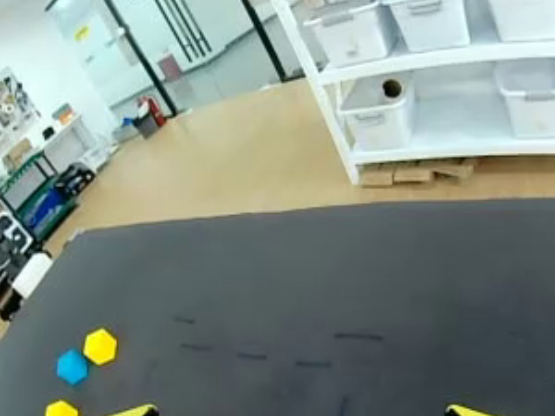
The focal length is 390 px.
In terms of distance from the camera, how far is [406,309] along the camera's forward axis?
0.322 metres

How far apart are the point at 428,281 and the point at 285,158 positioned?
81.58 inches

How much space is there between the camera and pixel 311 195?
1.951 meters

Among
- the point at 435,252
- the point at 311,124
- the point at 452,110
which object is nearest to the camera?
the point at 435,252

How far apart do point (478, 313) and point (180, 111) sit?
180.87 inches

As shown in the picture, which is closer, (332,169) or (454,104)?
(454,104)

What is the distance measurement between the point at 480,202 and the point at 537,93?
1.158 meters

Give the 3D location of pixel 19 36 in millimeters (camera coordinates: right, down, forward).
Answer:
(-3045, -2168, 3556)

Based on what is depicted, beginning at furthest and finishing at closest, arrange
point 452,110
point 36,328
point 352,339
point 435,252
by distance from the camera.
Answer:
1. point 452,110
2. point 36,328
3. point 435,252
4. point 352,339

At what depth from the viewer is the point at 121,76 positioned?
4397 millimetres

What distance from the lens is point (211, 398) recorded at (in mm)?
334

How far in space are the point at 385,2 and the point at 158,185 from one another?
2.252 m

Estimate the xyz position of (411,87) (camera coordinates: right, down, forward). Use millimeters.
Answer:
(606, -582, 1697)

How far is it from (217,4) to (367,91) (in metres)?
2.463

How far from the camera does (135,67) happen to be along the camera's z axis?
423.1 cm

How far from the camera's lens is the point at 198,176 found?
2.738m

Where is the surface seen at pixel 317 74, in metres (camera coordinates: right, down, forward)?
(0.152, -0.553, 1.540)

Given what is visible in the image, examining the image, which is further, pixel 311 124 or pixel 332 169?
pixel 311 124

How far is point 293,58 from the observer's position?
11.681 ft

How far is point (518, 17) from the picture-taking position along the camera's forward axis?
1.042 m

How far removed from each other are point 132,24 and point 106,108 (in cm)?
132.2

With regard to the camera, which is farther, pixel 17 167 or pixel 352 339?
pixel 17 167

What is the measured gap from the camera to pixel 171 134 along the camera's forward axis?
395.0 cm
